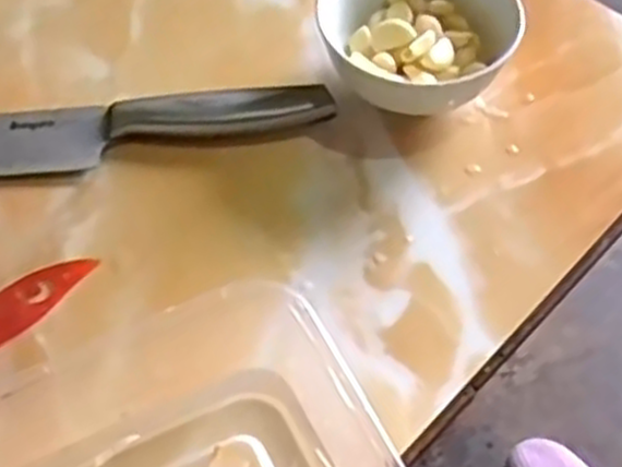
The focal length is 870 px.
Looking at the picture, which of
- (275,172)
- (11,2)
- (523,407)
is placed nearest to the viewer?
(275,172)

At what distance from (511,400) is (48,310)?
496 millimetres

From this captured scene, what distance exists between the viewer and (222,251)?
45.2cm

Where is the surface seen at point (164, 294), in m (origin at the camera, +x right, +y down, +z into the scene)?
(-0.073, 0.030, 0.440)

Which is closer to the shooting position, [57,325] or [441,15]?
[57,325]

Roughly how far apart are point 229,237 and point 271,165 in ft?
0.164

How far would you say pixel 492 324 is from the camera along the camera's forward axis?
1.391 feet

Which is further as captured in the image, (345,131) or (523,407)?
(523,407)

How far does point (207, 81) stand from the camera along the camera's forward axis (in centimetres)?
50.3

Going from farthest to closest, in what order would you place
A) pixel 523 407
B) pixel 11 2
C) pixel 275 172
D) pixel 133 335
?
pixel 523 407 → pixel 11 2 → pixel 275 172 → pixel 133 335

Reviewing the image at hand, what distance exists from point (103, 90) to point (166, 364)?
0.181 m

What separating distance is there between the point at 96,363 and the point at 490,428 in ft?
1.519

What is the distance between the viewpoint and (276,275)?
444mm

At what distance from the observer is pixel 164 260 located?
45.0 cm

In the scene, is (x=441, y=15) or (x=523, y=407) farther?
(x=523, y=407)

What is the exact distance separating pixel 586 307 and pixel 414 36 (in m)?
0.469

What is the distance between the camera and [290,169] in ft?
1.573

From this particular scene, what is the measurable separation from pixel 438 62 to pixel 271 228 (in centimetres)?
12.9

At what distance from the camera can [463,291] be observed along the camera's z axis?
0.435 meters

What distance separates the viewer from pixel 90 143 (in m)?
0.487

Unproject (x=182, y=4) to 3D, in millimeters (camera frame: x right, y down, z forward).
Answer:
(-81, -144, 557)

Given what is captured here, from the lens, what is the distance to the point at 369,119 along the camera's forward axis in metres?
0.497

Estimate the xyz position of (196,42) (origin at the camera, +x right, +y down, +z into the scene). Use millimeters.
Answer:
(-69, -116, 532)
